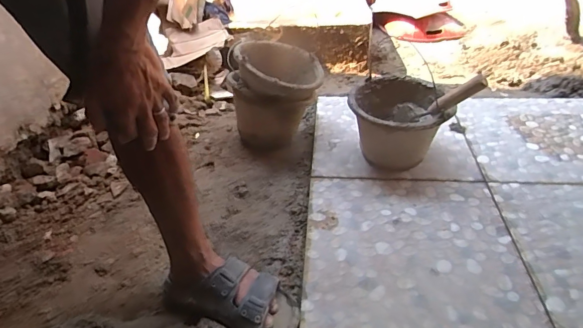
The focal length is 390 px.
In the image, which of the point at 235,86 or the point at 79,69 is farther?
the point at 235,86

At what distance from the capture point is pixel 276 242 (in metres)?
0.814

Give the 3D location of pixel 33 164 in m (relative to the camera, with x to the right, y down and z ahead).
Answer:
(-0.636, 0.002, 0.974)

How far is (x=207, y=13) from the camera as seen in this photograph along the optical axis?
4.864ft

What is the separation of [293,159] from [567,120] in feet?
2.401

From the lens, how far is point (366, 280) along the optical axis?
0.711 m

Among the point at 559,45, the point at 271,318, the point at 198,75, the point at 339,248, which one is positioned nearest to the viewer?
the point at 271,318

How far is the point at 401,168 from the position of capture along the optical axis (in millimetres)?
973

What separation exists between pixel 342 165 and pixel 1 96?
777 mm

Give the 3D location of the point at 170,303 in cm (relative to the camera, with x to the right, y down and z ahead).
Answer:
(-21.6, 25.0, 70.7)

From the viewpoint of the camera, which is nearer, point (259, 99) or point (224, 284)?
point (224, 284)

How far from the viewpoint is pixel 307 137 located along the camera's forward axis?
1.082 metres

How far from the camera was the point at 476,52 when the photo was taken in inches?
65.26

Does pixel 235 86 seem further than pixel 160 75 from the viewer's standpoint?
Yes

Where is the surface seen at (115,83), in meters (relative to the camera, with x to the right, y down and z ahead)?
(-0.211, -0.096, 0.471)

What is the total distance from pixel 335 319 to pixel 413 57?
1.320m

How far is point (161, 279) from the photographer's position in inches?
30.03

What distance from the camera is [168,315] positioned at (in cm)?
69.7

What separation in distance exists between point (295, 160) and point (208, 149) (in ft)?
0.809

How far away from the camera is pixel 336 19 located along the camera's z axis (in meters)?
1.760

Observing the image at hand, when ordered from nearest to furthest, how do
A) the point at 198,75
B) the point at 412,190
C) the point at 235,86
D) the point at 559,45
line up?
the point at 412,190 < the point at 235,86 < the point at 198,75 < the point at 559,45

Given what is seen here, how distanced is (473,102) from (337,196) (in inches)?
21.98

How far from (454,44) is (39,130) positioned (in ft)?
5.328
